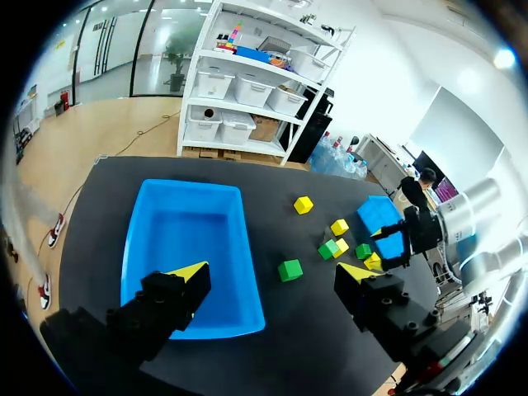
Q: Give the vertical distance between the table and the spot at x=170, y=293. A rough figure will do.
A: It's 19 cm up.
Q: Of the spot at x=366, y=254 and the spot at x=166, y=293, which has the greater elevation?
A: The spot at x=166, y=293 is higher.
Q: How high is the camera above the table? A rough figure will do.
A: It's 28 cm up.
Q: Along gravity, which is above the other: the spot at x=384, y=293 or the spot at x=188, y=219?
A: It's the spot at x=384, y=293.
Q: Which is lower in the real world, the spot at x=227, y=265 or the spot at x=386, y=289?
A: The spot at x=227, y=265 is lower.
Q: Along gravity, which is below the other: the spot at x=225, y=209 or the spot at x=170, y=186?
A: It's the spot at x=225, y=209.
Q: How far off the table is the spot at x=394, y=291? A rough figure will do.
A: It's 23 cm up.
